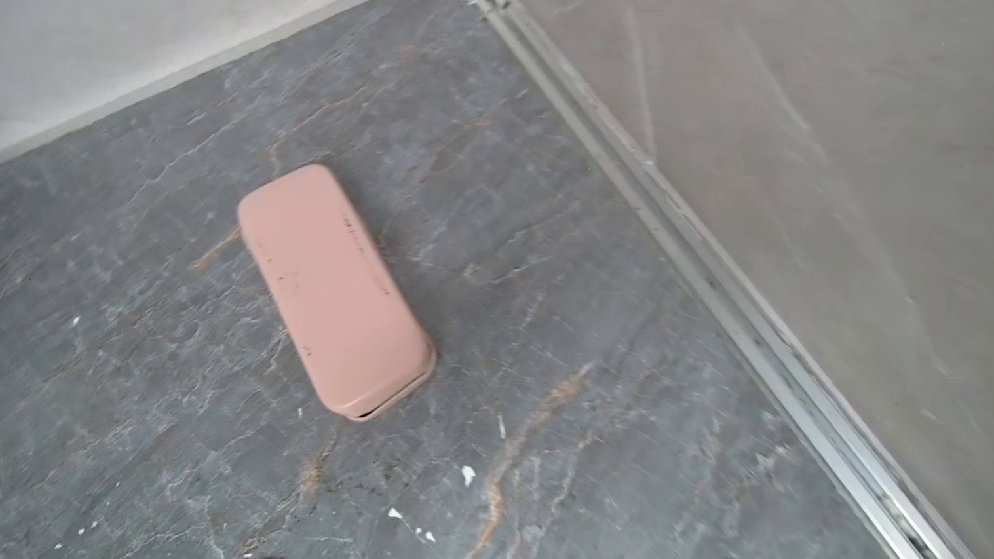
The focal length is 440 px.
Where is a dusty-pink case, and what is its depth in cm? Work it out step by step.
Pixel: (363, 346)
Edge pixels: (268, 183), (394, 402)
Size in pixels = √((394 − 268)² + (402 − 183)²) = 253 px
Physical size ≈ 16.7 cm
Depth = focal length × physical size / size in pixels = 440 × 16.7 / 253 = 29.0 cm
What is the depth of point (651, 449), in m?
0.272
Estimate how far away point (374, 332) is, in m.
0.267
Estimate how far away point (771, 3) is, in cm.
23.7
